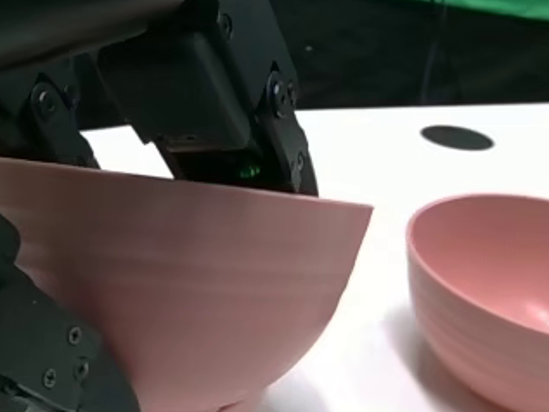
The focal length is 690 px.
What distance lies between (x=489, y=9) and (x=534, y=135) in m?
0.398

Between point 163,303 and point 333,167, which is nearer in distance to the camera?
point 163,303

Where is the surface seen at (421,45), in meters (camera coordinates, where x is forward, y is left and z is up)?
(0.947, -0.197, 0.218)

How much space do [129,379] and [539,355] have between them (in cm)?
15.6

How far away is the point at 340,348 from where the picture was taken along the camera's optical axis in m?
0.316

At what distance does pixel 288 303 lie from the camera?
0.152 m

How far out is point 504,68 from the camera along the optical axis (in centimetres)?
100.4

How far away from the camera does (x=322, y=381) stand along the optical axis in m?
0.294

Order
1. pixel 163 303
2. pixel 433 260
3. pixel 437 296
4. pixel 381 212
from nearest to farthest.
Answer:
1. pixel 163 303
2. pixel 437 296
3. pixel 433 260
4. pixel 381 212

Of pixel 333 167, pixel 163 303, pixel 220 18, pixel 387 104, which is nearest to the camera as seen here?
pixel 220 18

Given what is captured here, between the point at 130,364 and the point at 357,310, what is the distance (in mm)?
216

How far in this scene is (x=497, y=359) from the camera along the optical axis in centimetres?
25.3

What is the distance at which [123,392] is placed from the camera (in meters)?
0.135

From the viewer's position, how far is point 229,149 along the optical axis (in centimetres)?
14.4

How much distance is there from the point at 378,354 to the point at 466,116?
1.299 ft

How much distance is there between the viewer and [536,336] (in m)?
0.239

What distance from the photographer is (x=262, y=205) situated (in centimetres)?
13.4

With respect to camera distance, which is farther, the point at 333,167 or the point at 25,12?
the point at 333,167

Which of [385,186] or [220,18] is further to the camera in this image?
[385,186]

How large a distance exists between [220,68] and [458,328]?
0.173 m

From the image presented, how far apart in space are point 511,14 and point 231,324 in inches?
36.83

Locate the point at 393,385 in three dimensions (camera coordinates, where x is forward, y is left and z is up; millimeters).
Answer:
(297, -49, -75)

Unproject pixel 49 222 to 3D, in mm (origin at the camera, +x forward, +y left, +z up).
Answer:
(131, 44, -3)
